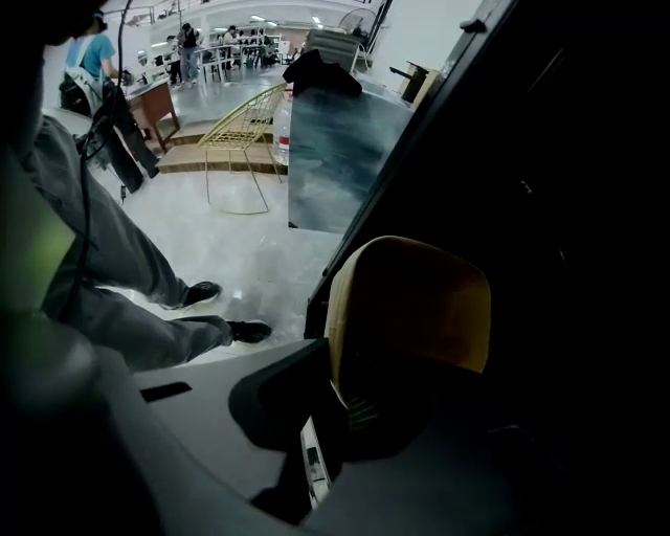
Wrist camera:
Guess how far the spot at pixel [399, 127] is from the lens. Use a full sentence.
The spot at pixel [399, 127] has a depth from the camera of 428mm.
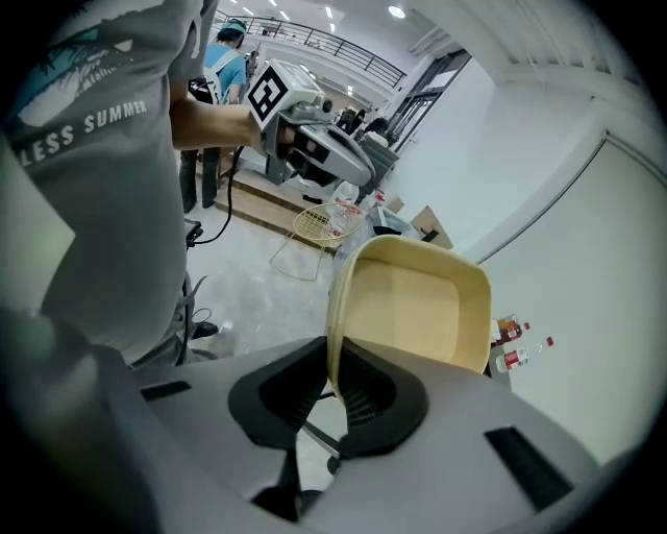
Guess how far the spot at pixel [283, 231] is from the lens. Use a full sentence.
The spot at pixel [283, 231] has a depth from the camera of 1593mm.
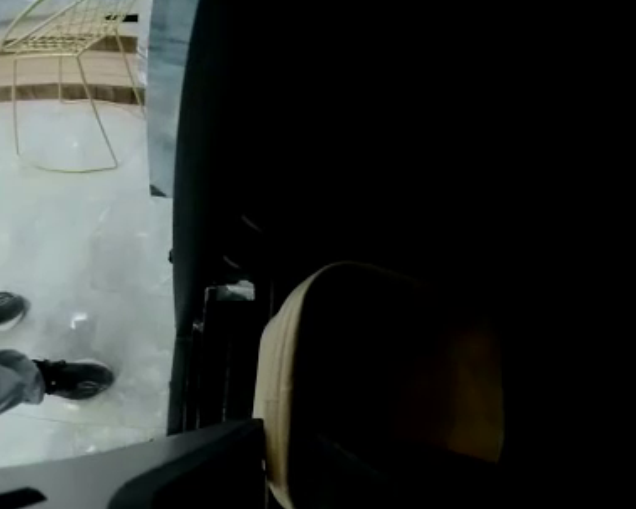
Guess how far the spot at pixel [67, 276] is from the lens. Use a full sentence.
The spot at pixel [67, 276] has a depth from the camera of 584mm.
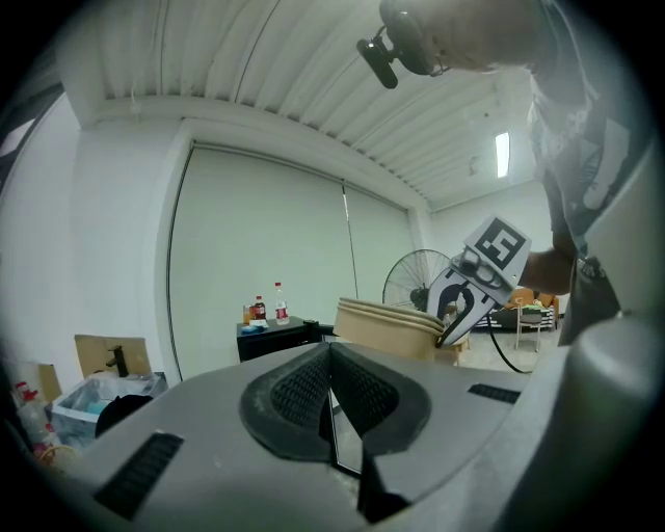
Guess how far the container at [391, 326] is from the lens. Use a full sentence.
The container at [391, 326] has a depth from the camera of 187mm.
